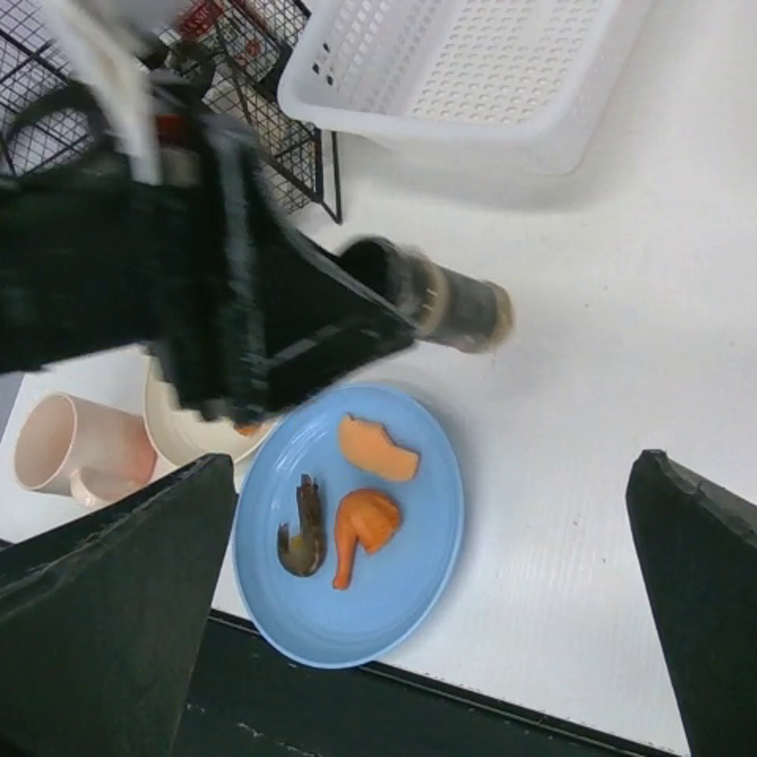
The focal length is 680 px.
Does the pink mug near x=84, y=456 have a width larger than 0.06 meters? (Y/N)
Y
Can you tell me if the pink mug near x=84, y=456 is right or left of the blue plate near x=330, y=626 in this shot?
Left
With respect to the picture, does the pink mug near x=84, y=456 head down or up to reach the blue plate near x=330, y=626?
Down
